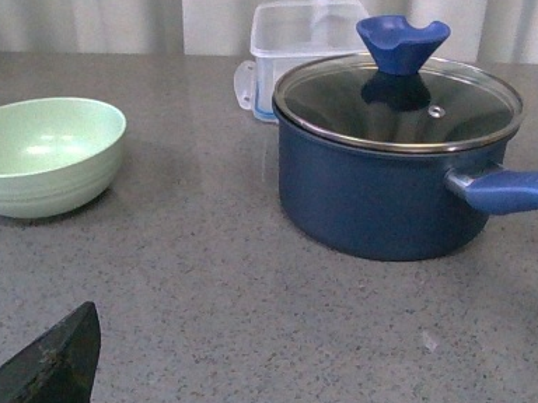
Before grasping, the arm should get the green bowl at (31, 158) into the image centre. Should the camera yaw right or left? left
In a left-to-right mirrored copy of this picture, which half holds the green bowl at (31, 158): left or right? right
